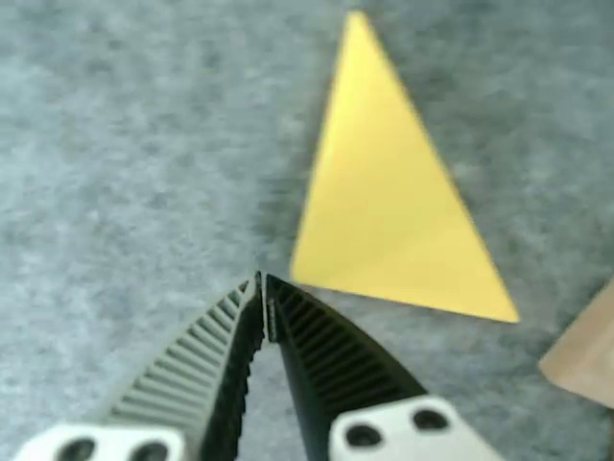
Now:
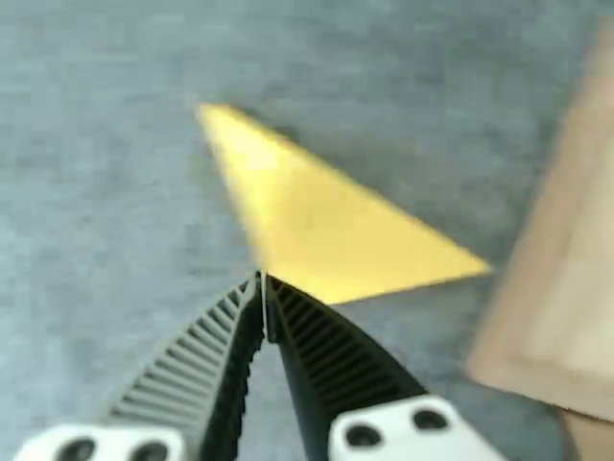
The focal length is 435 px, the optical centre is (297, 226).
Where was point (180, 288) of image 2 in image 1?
[218, 266]
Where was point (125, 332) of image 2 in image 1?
[147, 309]
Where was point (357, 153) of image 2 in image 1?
[461, 125]
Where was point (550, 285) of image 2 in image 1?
out of view
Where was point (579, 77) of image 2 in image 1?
out of view
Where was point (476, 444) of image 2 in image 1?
on the gripper
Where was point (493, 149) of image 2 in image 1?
out of view
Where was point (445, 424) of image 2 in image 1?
on the gripper
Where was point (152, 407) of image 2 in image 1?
on the gripper
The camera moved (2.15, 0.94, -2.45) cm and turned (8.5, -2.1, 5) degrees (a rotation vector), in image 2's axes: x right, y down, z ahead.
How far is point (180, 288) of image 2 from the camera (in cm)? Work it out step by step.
Match in image 1: (218, 266)
Lens distortion: small
With the camera's turn undone = (218, 266) rotated by (-8.5, 2.1, -5) degrees = (239, 338)
Parallax in x = 239 - 180 = 59 px
Pixels from centre = 239 - 297 = -58 px
Depth = (focal length * move right - pixels from centre * move ahead) / parallax = (435 * 2.15 - (-58) * (-2.45)) / 59 = (935.25 - 142.1) / 59 = 793.15 / 59 = 13.4 cm
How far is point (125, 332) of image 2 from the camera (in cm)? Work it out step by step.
Match in image 1: (147, 309)
Lens distortion: small
With the camera's turn undone = (147, 309) rotated by (-8.5, 2.1, -5) degrees = (170, 390)
Parallax in y = 390 - 332 = 58 px
Pixels from centre = 390 - 226 = 164 px
Depth = (focal length * move down - pixels from centre * move ahead) / parallax = (435 * 0.94 - 164 * (-2.45)) / 58 = (408.9 - (-401.8)) / 58 = 810.7 / 58 = 14.0 cm
